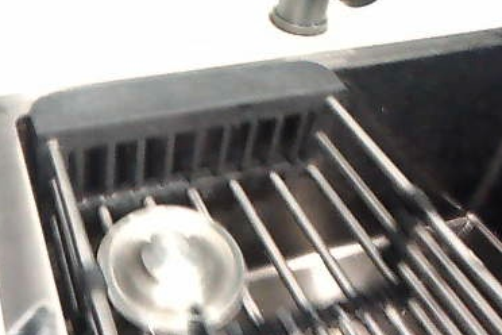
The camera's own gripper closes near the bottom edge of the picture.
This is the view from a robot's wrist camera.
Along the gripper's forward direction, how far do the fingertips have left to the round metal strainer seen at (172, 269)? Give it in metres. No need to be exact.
0.19 metres
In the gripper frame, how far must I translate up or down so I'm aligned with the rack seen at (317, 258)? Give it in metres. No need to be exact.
Down by 0.21 metres
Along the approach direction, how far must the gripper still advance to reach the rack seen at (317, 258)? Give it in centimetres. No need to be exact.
23 centimetres
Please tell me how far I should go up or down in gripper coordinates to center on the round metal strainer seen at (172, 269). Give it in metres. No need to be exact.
Down by 0.18 metres
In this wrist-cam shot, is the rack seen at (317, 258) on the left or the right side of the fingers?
Right
